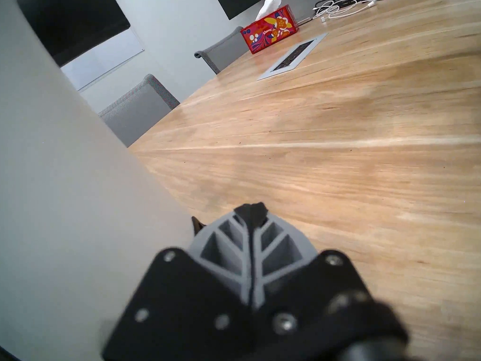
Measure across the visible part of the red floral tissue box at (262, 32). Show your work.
Actual size ~ 23.3 cm
Edge pixels: (245, 41), (293, 17)
Size in pixels = sqrt((293 - 245)**2 + (41 - 17)**2) = 54 px
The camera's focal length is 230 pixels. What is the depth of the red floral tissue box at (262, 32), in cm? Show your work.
Distance = focal length * actual size / size in pixels = 230 * 23.3 / 54 = 99.2 cm
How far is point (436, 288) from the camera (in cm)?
9.5
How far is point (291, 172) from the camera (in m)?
0.229
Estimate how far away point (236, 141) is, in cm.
35.5
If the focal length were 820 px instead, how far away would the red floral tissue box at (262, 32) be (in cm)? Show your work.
Distance = focal length * actual size / size in pixels = 820 * 23.3 / 54 = 353.8 cm
